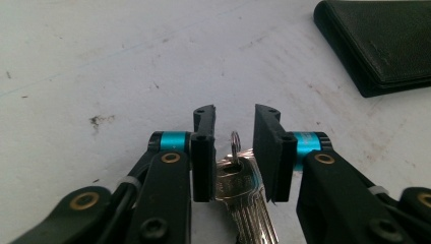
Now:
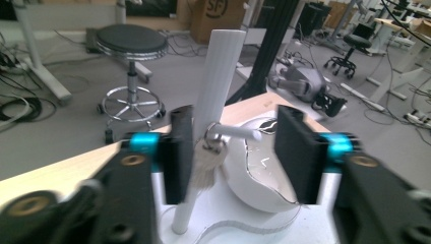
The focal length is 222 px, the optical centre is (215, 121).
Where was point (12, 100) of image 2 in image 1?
out of view
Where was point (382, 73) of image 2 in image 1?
out of view
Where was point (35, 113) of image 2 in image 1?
out of view
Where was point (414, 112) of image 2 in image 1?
out of view
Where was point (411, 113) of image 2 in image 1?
out of view
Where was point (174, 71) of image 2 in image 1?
out of view
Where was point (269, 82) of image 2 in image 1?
out of view
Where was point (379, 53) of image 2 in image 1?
out of view
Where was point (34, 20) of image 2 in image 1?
out of view
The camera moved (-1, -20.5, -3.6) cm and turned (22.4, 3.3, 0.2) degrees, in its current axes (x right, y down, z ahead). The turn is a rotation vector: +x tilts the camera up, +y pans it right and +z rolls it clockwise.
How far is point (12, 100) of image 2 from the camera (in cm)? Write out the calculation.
Match in image 1: out of view, so can't triangulate
Estimated depth ≈ 124.4 cm
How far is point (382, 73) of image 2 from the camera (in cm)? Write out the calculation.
Match in image 1: out of view, so can't triangulate
Estimated depth ≈ 306.4 cm
